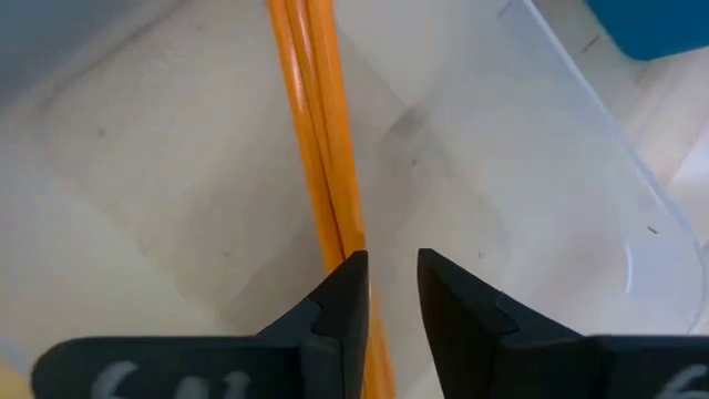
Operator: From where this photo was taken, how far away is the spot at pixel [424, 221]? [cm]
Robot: about 15.0 cm
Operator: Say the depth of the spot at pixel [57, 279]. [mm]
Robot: about 109 mm
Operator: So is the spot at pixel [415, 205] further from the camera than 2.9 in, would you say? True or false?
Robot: true
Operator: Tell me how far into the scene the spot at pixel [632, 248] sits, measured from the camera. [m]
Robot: about 0.184 m
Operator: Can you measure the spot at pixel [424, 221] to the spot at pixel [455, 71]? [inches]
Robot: about 2.6 in
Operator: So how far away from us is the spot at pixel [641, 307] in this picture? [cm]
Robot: about 18.6 cm
